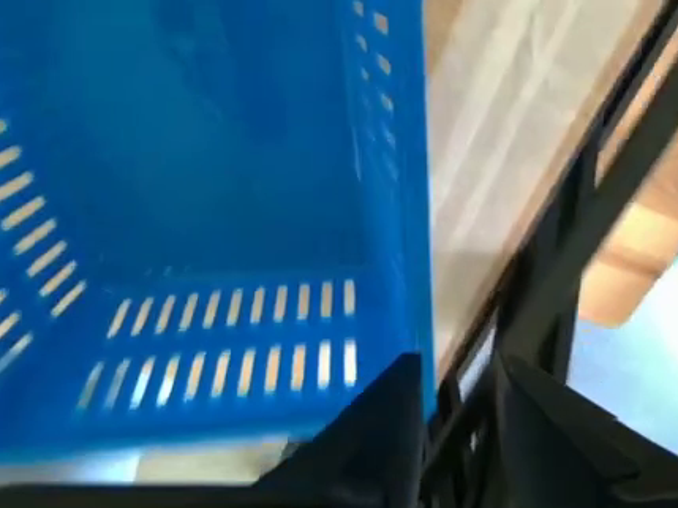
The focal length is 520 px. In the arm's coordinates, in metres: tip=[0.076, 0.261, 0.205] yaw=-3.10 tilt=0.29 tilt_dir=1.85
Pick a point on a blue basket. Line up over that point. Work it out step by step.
Blue basket: pixel (169, 163)
Where the gripper would land: (410, 97)
Offset right in the image ≈ -0.125 m
Offset up in the image ≈ -0.029 m
Image right, in the arm's axes = (cos(yaw), sin(yaw)) = (cos(-3.10), sin(-3.10)) = (-0.999, -0.042)
Image up, in the arm's axes = (-sin(yaw), cos(yaw)) = (0.042, -0.999)
Move = offset right × image right + offset up × image up = -0.125 × (-0.999, -0.042) + (-0.029) × (0.042, -0.999) = (0.124, 0.034) m
Target = tip + move = (0.076, 0.261) + (0.124, 0.034) = (0.200, 0.295) m
Length of the move = √(0.124² + 0.034²) = 0.129 m
Lined up before the move (within 0.02 m)? 0.129 ≥ 0.02, so no
